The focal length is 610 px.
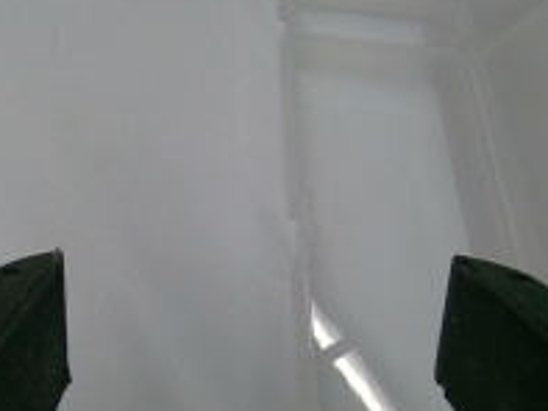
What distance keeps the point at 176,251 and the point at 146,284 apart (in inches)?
0.64

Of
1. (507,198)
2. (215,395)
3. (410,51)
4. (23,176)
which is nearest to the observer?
(215,395)

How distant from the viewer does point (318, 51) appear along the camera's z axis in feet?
0.897

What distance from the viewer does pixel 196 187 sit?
0.221 meters

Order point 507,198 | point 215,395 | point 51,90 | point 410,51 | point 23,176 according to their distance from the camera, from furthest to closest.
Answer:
point 410,51, point 507,198, point 51,90, point 23,176, point 215,395

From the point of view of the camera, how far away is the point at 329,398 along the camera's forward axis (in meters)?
0.191

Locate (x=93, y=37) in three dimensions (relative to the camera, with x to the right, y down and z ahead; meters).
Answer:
(-0.076, -0.070, 0.250)

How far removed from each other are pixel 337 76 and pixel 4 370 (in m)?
0.220

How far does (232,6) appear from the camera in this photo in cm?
27.8

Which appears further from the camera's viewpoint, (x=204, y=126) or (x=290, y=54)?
(x=290, y=54)

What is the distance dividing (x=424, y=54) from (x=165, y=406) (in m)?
0.196

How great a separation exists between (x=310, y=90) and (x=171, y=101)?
59mm

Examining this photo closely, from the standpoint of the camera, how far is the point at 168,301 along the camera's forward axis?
0.195m

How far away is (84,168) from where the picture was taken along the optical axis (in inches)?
8.47

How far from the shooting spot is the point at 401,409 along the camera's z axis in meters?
0.194

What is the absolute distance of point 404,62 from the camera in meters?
0.281

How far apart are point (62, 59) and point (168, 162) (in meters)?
0.065

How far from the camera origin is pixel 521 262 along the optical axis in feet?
0.775

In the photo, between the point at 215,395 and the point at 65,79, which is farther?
the point at 65,79

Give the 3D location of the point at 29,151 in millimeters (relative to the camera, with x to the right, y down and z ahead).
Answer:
(-90, -20, 214)

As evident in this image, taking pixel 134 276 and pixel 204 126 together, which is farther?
pixel 204 126

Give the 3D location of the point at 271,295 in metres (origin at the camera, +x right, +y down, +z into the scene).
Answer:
(-0.001, 0.031, 0.205)

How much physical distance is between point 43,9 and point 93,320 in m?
0.144
